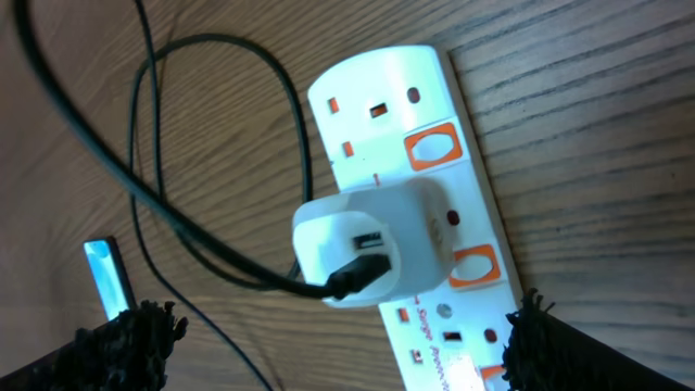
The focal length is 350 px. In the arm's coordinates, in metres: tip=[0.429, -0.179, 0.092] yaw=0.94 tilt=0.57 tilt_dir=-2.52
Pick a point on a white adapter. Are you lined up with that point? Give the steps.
White adapter: pixel (384, 222)
Spot straight below the gripper: (405, 263)
Error right in the picture ~ -0.009 m
Error up in the picture ~ 0.014 m
Picture right, in the arm's axes = (cos(yaw), sin(yaw)) = (cos(0.94), sin(0.94)) = (0.590, 0.808)
Picture up, in the arm's axes = (-sin(yaw), cos(yaw)) = (-0.808, 0.590)
Move = error right * picture right + error up * picture up = -0.009 * (0.590, 0.808) + 0.014 * (-0.808, 0.590) = (-0.017, 0.001) m
New position = tip + move = (0.429, -0.179) + (-0.017, 0.001) = (0.412, -0.178) m
Distance to move = sqrt((-0.017)**2 + 0.001**2) = 0.017 m
Lined up (within 0.02 m)? 0.017 < 0.02, so yes
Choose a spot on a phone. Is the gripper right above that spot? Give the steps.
Phone: pixel (106, 266)
Spot straight below the gripper: (405, 263)
Error right in the picture ~ -0.391 m
Error up in the picture ~ -0.132 m
Picture right, in the arm's axes = (cos(yaw), sin(yaw)) = (cos(0.94), sin(0.94)) = (0.590, 0.808)
Picture up, in the arm's axes = (-sin(yaw), cos(yaw)) = (-0.808, 0.590)
Move = error right * picture right + error up * picture up = -0.391 * (0.590, 0.808) + (-0.132) * (-0.808, 0.590) = (-0.124, -0.394) m
New position = tip + move = (0.429, -0.179) + (-0.124, -0.394) = (0.305, -0.573) m
Distance to move = sqrt((-0.124)**2 + (-0.394)**2) = 0.413 m
Lined up (within 0.02 m)? 0.413 >= 0.02, so no
